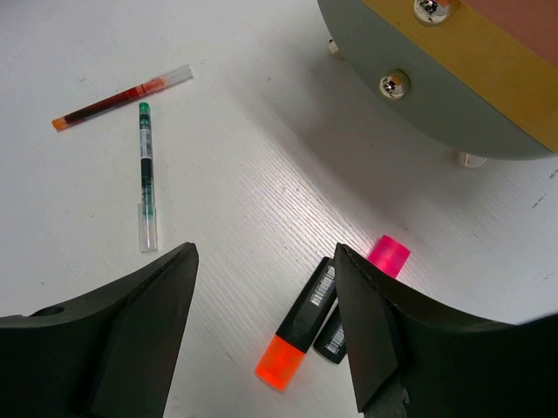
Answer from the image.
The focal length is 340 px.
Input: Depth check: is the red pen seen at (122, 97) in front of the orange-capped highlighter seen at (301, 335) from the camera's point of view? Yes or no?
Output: No.
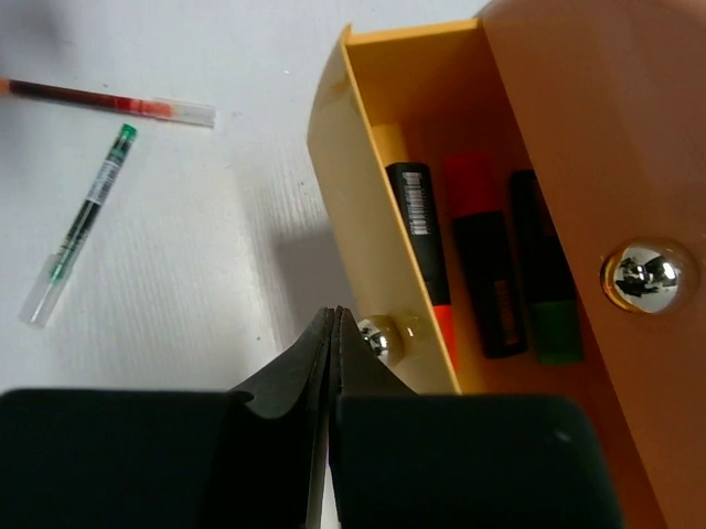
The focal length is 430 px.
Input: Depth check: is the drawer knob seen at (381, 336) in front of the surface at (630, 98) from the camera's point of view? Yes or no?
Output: No.
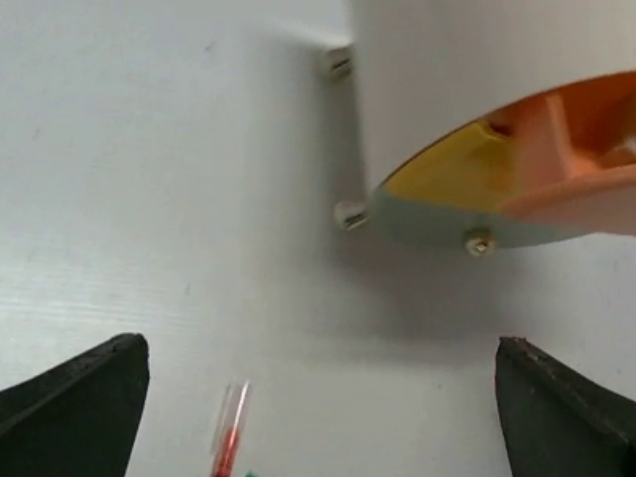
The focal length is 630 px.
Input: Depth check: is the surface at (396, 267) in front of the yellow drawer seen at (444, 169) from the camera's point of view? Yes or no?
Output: No.
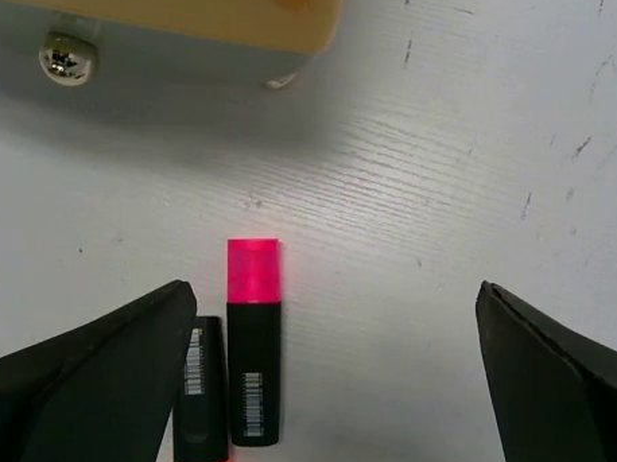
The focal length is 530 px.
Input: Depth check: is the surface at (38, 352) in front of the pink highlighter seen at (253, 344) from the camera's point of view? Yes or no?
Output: Yes.
